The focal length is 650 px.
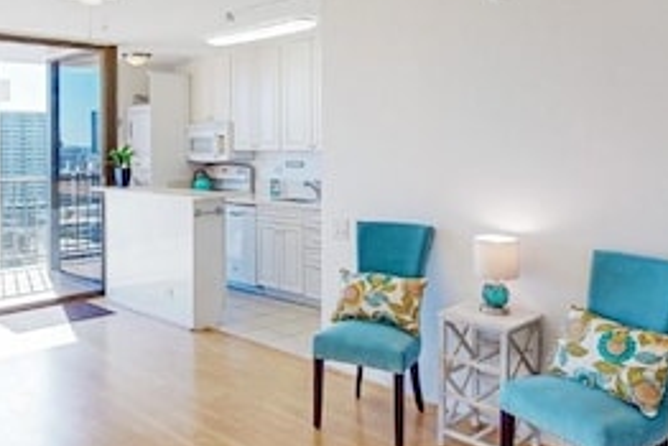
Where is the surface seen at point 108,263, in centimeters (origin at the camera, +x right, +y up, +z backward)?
(-215, -36, -596)

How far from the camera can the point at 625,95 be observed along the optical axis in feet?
9.78

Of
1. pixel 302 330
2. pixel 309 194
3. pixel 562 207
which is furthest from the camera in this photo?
pixel 309 194

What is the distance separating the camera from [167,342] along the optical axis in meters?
4.81

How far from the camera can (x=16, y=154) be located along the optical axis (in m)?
5.88

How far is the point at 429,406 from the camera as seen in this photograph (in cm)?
385

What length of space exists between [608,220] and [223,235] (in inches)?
121

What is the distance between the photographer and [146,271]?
5514mm

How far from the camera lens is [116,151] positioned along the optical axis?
5941mm

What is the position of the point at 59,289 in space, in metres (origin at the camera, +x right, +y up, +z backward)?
(-2.68, -0.62, -6.09)

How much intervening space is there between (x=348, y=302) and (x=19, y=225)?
4.09 m

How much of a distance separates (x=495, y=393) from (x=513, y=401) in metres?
0.78

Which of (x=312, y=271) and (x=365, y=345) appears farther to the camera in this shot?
(x=312, y=271)

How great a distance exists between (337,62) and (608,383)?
232cm

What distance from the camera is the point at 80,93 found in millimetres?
6082

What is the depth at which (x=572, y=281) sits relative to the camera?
3.24m

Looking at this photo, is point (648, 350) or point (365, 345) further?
point (365, 345)

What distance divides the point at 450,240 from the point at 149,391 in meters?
1.96

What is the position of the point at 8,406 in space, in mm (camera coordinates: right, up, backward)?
(-1838, -1014, -3556)

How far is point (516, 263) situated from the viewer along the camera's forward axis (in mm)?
3220

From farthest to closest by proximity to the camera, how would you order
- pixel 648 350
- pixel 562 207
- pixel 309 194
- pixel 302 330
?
pixel 309 194
pixel 302 330
pixel 562 207
pixel 648 350

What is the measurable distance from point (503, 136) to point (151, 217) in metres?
3.17

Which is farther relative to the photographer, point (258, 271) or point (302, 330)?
point (258, 271)
